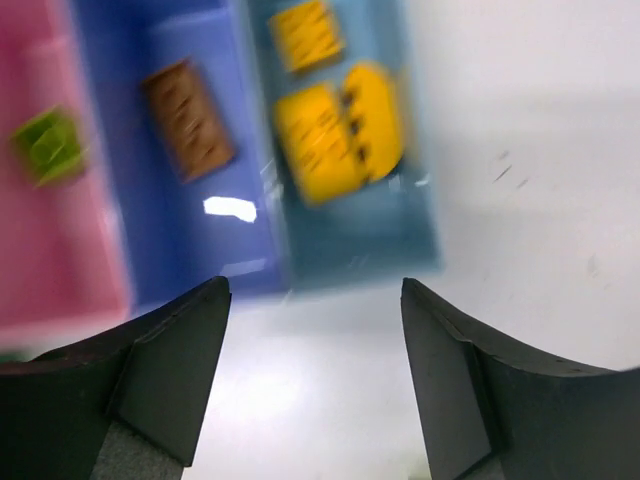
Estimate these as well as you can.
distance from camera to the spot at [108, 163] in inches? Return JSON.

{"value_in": 7.2}

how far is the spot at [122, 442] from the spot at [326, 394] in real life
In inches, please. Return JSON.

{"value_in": 7.9}

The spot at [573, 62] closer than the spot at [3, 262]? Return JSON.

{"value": false}

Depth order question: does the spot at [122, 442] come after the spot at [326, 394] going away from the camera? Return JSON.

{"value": false}

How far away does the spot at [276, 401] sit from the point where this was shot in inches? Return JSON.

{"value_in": 10.3}

